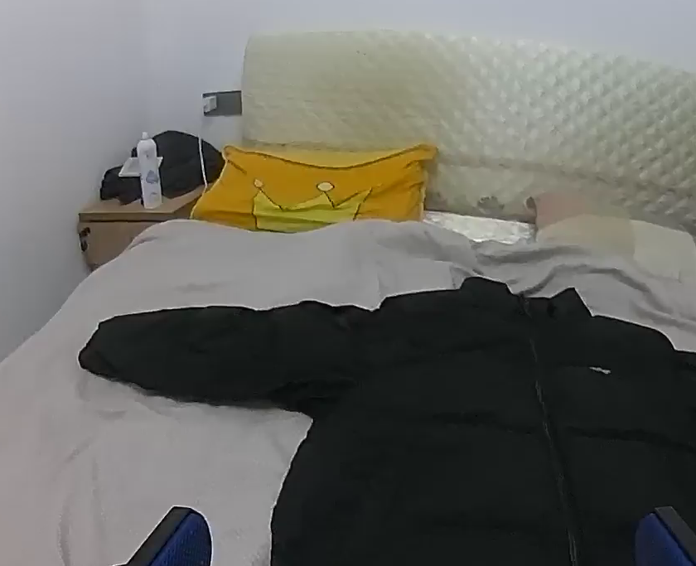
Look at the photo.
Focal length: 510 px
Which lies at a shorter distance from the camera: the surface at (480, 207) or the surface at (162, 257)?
The surface at (162, 257)
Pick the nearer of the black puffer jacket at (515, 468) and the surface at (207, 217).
The black puffer jacket at (515, 468)
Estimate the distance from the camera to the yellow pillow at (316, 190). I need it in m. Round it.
1.4 m
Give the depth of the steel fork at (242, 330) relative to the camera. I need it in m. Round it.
This image doesn't seem to have a steel fork in it.
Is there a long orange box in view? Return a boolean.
False
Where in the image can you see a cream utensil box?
This image doesn't seem to have a cream utensil box in it.
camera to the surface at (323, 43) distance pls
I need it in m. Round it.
1.4 m
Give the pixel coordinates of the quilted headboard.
(515, 136)
